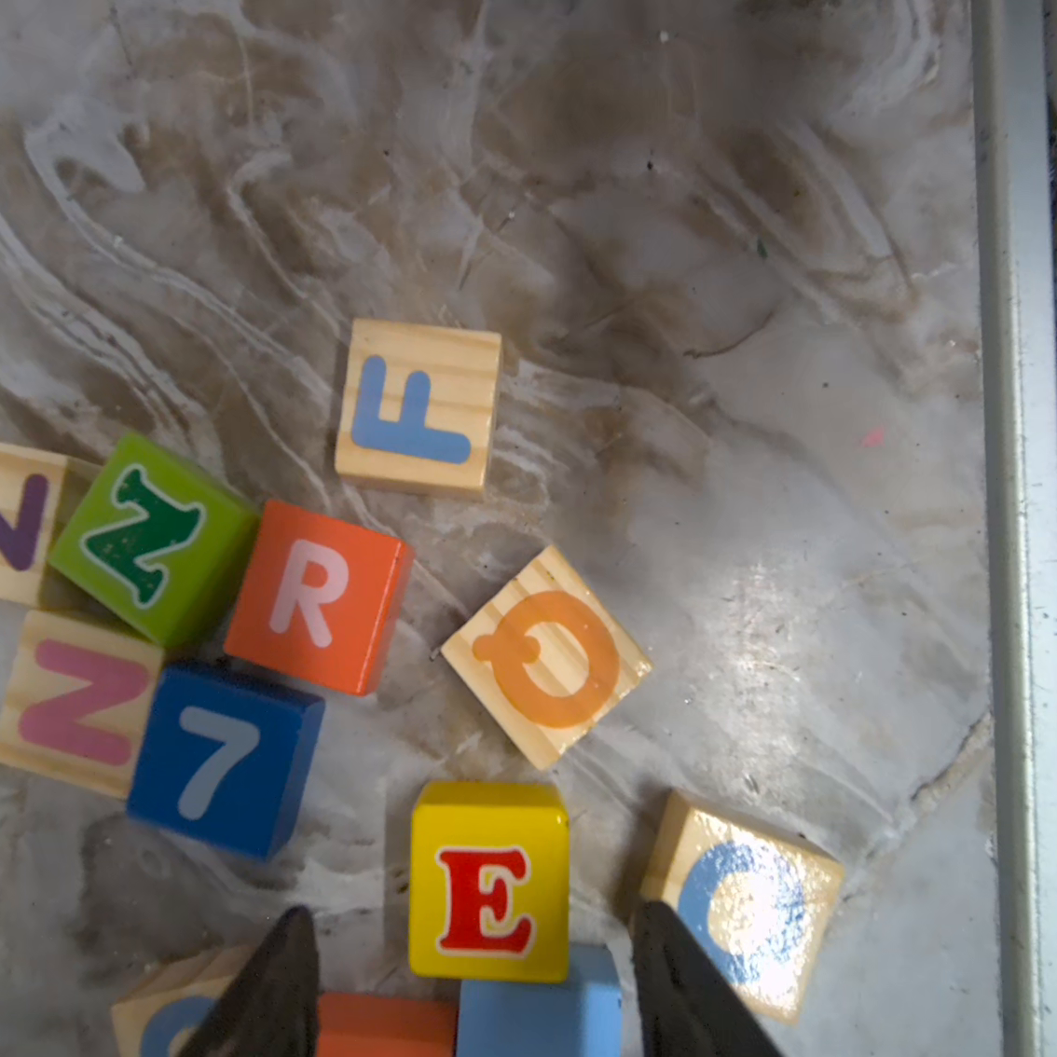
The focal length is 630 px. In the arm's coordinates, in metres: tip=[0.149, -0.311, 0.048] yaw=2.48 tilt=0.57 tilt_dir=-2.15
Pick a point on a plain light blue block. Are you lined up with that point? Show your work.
Plain light blue block: at (540, 1035)
Spot straight below the gripper: (488, 902)
Offset right in the picture ~ 0.009 m
Offset up in the picture ~ -0.026 m
Picture right, in the arm's axes = (cos(yaw), sin(yaw)) = (cos(2.48), sin(2.48)) = (-0.789, 0.614)
Picture up, in the arm's axes = (-sin(yaw), cos(yaw)) = (-0.614, -0.789)
Move = offset right * picture right + offset up * picture up = 0.009 * (-0.789, 0.614) + (-0.026) * (-0.614, -0.789) = (0.009, 0.026) m
Target = tip + move = (0.149, -0.311) + (0.009, 0.026) = (0.158, -0.285) m
Distance to move = sqrt(0.009**2 + 0.026**2) = 0.028 m
Lined up (within 0.02 m)? 0.028 >= 0.02, so no
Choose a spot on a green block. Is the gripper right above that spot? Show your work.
Green block: at (155, 542)
Spot straight below the gripper: (488, 902)
Offset right in the picture ~ -0.064 m
Offset up in the picture ~ 0.059 m
Picture right, in the arm's axes = (cos(yaw), sin(yaw)) = (cos(2.48), sin(2.48)) = (-0.789, 0.614)
Picture up, in the arm's axes = (-sin(yaw), cos(yaw)) = (-0.614, -0.789)
Move = offset right * picture right + offset up * picture up = -0.064 * (-0.789, 0.614) + 0.059 * (-0.614, -0.789) = (0.014, -0.086) m
Target = tip + move = (0.149, -0.311) + (0.014, -0.086) = (0.163, -0.397) m
Distance to move = sqrt(0.014**2 + (-0.086)**2) = 0.087 m
Lined up (within 0.02 m)? 0.087 >= 0.02, so no
